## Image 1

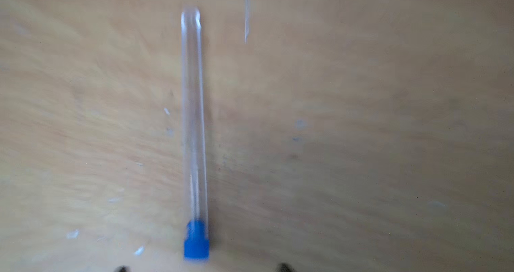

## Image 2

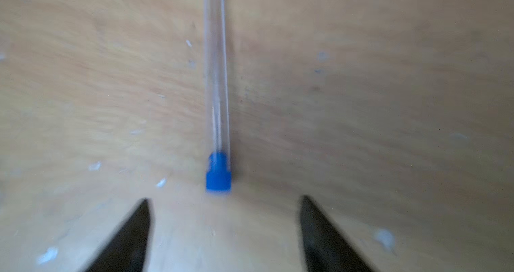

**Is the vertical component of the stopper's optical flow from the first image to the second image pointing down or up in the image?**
up

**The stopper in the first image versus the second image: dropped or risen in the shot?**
dropped

